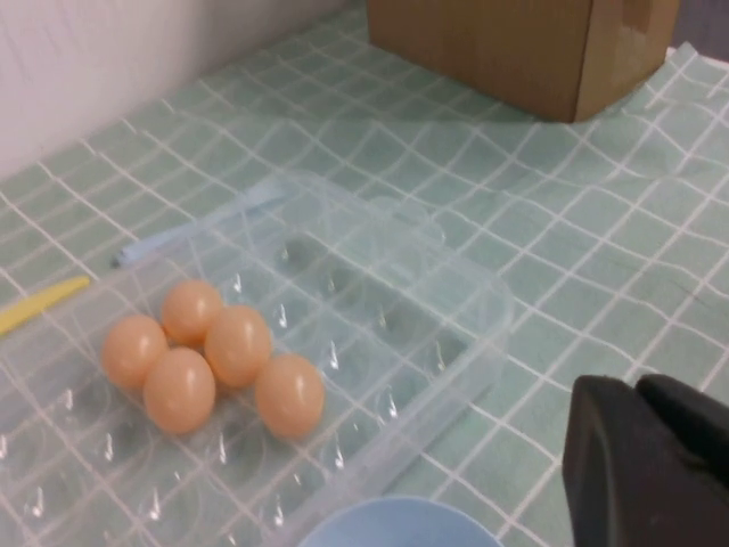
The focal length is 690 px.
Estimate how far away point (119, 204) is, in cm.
63.8
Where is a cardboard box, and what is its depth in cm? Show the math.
Pixel: (512, 47)
Edge pixels: (410, 60), (663, 60)
Size in the image = 663 - 410 = 253 px
Actual size: about 26.3 cm
Depth = focal length * actual size / size in the image = 690 * 26.3 / 253 = 71.7 cm
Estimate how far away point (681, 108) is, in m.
0.66
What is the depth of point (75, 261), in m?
0.58
